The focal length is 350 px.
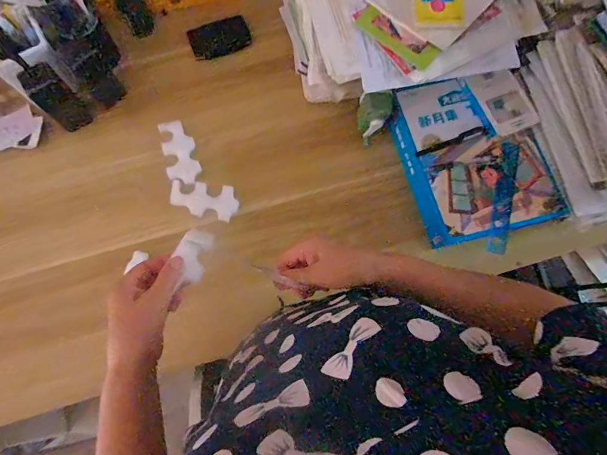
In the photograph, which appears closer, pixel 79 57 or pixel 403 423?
pixel 403 423

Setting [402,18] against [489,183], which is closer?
[402,18]

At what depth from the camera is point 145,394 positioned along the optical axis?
33.8 cm

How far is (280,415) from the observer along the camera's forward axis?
0.846 ft

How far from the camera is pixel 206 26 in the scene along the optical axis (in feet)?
2.418

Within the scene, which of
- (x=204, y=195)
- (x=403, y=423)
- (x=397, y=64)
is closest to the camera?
(x=403, y=423)

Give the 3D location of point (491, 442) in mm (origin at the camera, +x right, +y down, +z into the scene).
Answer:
(104, 120, 204)

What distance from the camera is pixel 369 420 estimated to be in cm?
23.6

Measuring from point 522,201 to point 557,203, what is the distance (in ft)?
0.183

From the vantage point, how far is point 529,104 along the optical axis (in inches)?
26.78

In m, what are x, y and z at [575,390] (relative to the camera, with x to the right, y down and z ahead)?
(0.160, 0.097, 0.223)

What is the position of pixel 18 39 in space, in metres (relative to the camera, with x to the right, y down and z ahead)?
(-0.498, -0.326, 0.565)

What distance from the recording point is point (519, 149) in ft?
2.194

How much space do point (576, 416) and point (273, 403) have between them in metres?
0.188

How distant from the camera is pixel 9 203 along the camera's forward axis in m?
0.667

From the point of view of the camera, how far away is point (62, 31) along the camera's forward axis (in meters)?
0.603

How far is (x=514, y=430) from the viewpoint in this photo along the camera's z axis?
206 mm

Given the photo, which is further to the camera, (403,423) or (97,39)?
(97,39)

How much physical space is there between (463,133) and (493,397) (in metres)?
0.543

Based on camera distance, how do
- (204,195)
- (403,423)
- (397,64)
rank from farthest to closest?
(204,195), (397,64), (403,423)

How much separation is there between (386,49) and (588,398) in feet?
1.769

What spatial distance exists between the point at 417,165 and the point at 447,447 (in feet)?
1.738

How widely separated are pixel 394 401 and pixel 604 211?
0.645 metres
